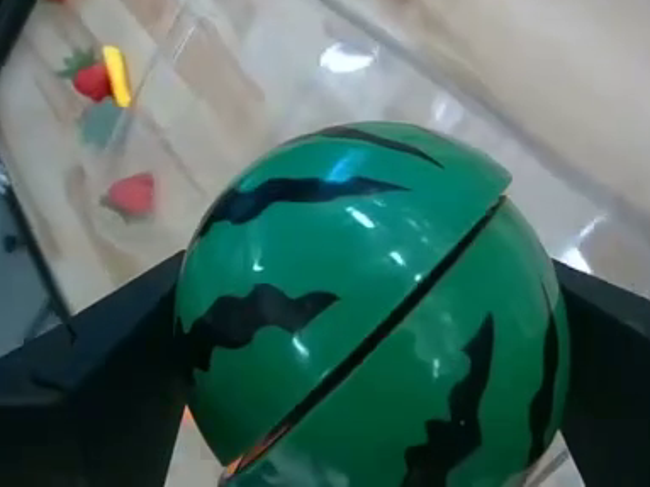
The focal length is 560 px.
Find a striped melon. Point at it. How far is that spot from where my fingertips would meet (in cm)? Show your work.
Where the fingertips would meet: at (375, 274), depth ≈ 10.9 cm
Striped melon: at (367, 307), depth ≈ 6.7 cm
Ahead = object depth − fingertip depth = 6.7 − 10.9 = -4.2 cm
Right of the fingertips ≈ -0.5 cm
Down from the fingertips ≈ -0.3 cm
Straight-line distance = √(ahead² + right² + down²) = √((-4.2)² + (-0.5)² + (-0.3)²) = 4.2 cm
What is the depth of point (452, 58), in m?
0.304
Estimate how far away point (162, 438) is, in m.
0.082
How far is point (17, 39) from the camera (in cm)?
59.5
